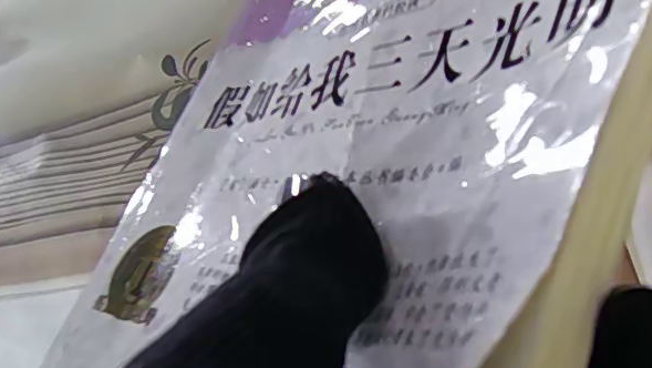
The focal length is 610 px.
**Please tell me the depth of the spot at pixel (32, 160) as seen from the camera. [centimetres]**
82.5 centimetres.

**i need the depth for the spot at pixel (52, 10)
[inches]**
36.0 inches.

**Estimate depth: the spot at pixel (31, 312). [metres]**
0.718 metres.

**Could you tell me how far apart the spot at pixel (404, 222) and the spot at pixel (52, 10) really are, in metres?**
0.918 metres.

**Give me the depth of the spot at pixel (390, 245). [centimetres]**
10.4 centimetres.

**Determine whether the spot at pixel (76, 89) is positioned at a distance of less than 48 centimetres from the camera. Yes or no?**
No.

